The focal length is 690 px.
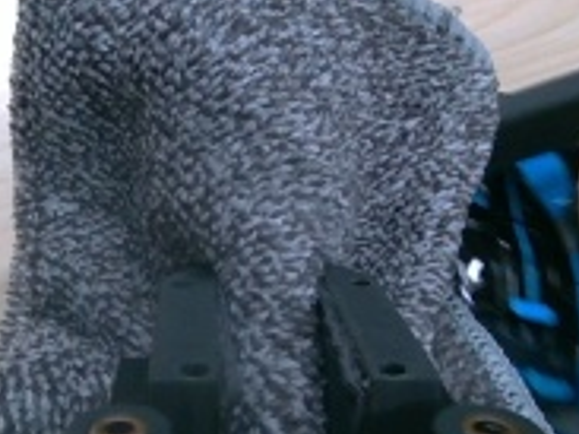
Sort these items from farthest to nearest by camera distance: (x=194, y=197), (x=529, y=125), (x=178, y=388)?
(x=529, y=125) → (x=194, y=197) → (x=178, y=388)

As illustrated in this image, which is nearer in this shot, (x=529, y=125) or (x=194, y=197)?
(x=194, y=197)

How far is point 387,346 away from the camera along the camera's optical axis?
72 mm

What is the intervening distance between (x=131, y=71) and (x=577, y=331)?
0.503 feet

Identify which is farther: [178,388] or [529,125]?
[529,125]

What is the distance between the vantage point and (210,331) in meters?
0.073

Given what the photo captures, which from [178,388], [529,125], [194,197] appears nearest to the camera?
[178,388]

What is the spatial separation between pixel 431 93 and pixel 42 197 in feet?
0.187

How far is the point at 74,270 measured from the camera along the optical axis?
92 millimetres

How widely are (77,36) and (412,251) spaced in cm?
5.3

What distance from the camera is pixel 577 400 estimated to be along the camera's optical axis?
184mm

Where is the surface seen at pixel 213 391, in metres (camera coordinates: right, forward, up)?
(-0.007, 0.065, -0.017)

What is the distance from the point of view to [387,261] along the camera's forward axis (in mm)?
95

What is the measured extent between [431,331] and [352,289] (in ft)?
0.052

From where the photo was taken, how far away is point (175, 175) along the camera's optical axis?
0.086 metres

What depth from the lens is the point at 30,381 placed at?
0.085 m

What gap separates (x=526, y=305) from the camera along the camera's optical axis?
0.186 meters

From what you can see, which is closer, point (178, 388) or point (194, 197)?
point (178, 388)

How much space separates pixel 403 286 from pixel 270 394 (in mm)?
27

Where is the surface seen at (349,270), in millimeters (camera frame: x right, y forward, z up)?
(7, 87, -7)

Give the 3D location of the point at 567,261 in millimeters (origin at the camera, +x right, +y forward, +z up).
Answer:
(79, 207, -13)

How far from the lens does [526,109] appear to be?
0.654 ft
